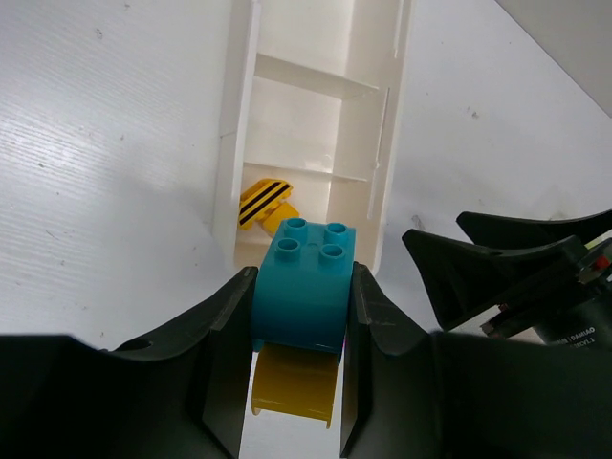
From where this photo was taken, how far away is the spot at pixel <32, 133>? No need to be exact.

29 cm

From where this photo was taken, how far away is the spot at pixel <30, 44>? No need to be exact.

28 cm

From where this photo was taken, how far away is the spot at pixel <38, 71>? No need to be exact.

29 cm

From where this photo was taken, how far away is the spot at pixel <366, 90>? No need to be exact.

36 cm

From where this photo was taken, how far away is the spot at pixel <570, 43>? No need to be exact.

51 cm

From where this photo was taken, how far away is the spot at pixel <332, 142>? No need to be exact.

40 cm

